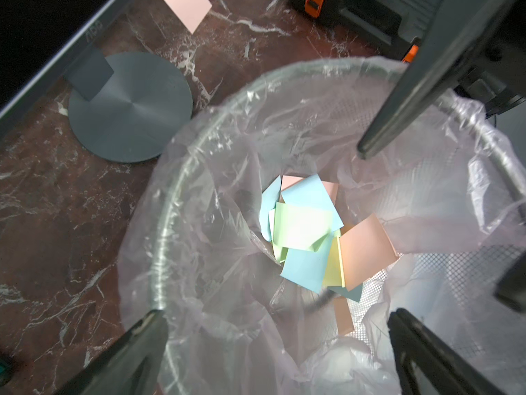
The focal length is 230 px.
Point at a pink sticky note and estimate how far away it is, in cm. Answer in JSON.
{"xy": [366, 246], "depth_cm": 25.9}
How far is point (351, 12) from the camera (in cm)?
46.2
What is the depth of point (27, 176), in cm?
36.5
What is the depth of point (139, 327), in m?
0.08
